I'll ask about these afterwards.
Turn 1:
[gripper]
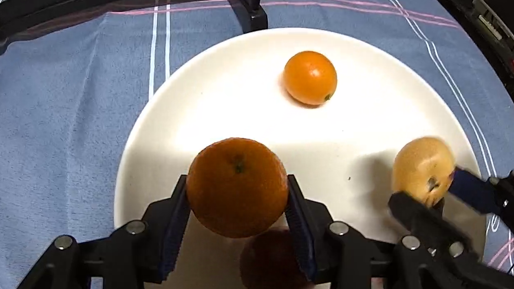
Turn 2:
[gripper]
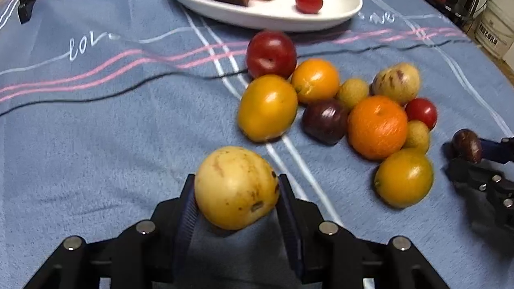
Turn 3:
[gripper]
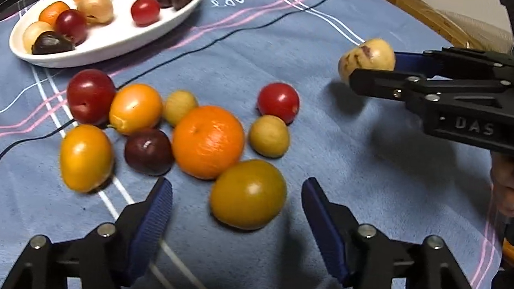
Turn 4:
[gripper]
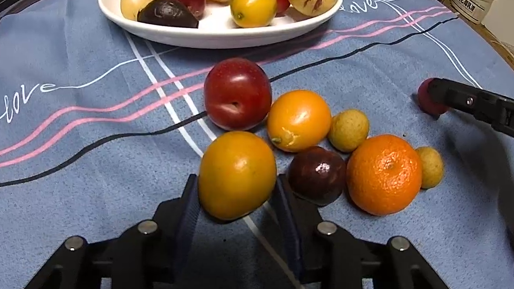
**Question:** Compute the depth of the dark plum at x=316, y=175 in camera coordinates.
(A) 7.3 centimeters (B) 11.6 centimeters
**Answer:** B

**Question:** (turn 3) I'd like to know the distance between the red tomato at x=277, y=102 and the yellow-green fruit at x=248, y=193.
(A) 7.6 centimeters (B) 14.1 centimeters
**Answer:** A

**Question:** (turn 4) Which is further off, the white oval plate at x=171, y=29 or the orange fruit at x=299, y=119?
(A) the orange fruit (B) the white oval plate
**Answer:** B

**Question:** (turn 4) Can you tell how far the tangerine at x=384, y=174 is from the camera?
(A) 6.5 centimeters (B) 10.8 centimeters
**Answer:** B

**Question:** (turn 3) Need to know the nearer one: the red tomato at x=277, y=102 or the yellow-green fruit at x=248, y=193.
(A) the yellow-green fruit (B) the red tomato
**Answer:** A

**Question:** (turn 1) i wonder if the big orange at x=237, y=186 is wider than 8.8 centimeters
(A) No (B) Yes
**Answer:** A

